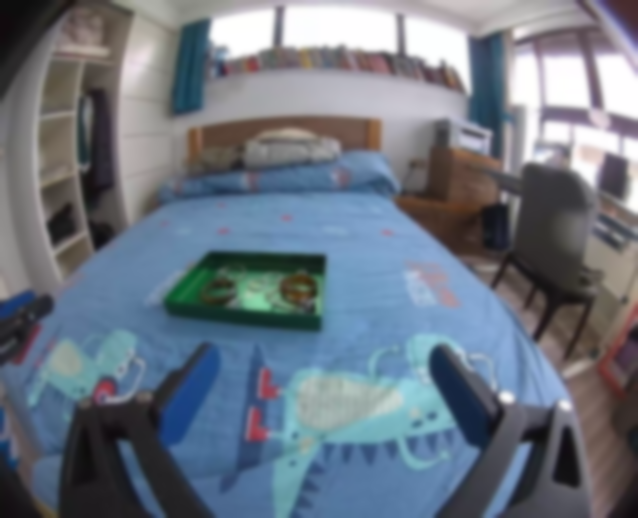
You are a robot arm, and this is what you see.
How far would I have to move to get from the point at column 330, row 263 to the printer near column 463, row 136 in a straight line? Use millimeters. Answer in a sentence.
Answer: It comes to 1692 millimeters.
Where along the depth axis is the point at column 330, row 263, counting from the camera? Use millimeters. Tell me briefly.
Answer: About 612 millimeters from the camera.
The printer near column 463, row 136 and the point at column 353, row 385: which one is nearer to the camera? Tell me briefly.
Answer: the point at column 353, row 385
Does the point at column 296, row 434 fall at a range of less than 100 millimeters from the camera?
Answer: no
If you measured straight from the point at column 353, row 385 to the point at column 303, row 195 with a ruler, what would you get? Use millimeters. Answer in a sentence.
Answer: I get 1204 millimeters.
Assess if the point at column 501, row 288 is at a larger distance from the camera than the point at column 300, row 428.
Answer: yes
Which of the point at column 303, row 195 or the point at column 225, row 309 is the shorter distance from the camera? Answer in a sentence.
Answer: I'd say the point at column 225, row 309.
